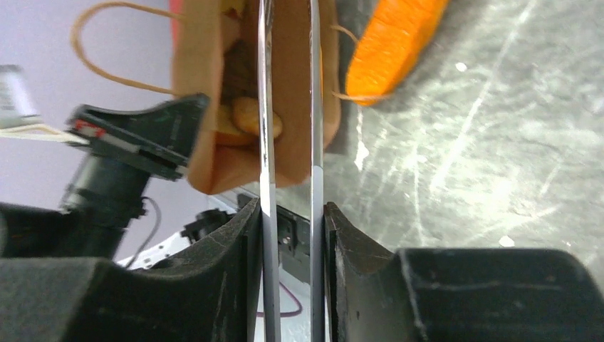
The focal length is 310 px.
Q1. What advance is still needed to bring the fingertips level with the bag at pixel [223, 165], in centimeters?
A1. 17.7 centimeters

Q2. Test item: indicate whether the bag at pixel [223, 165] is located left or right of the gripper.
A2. Left

